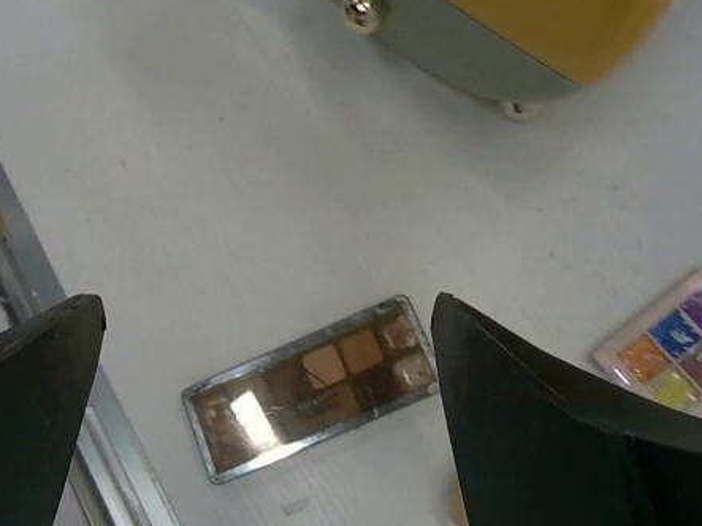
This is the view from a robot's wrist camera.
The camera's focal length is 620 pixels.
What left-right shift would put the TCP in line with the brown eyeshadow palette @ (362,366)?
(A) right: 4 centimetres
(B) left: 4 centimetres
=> (A)
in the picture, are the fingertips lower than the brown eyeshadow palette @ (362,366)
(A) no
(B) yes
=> (A)
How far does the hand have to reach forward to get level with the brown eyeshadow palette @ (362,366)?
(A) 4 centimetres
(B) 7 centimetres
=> (B)
